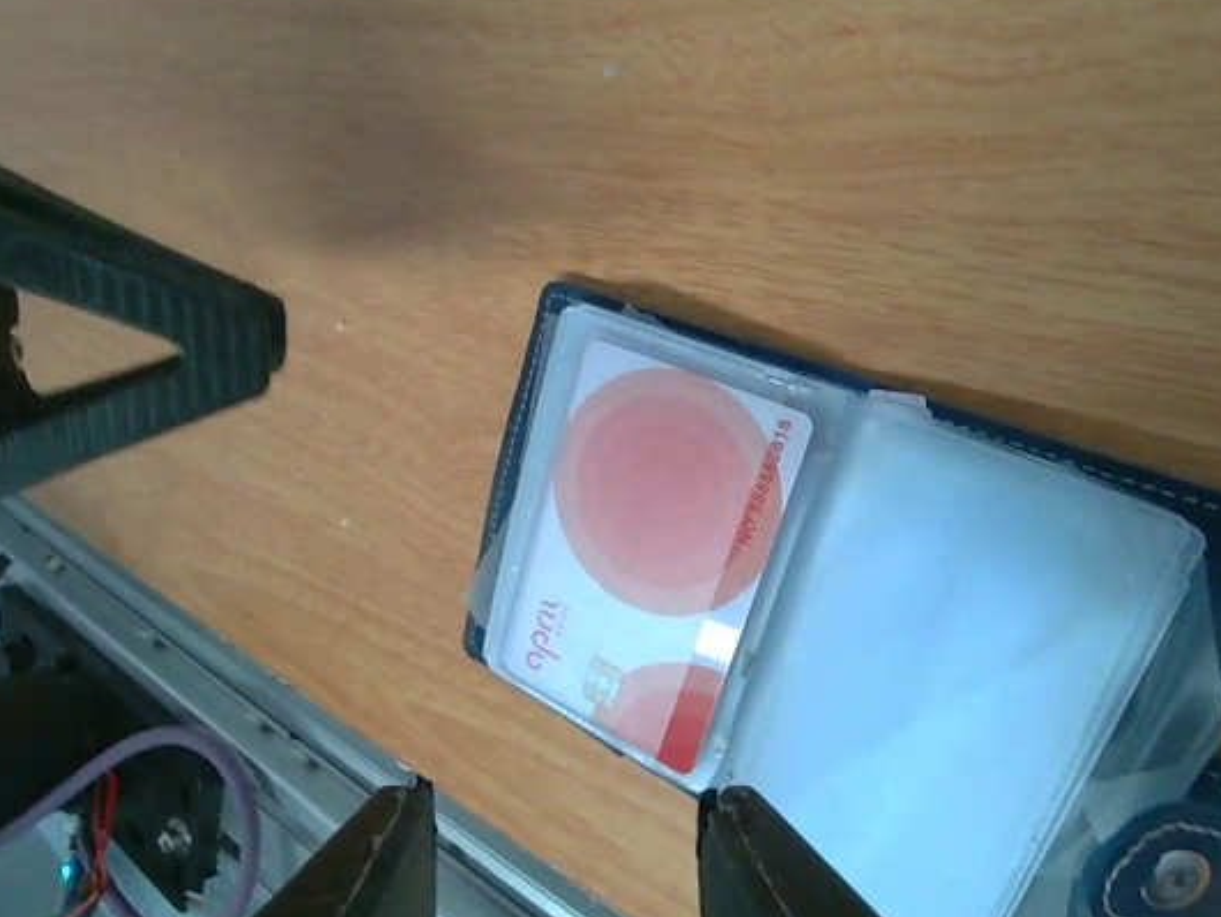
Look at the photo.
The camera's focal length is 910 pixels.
**Which is at less depth: the card holder or the sleeved white credit card seen at column 676, row 461?**
the card holder

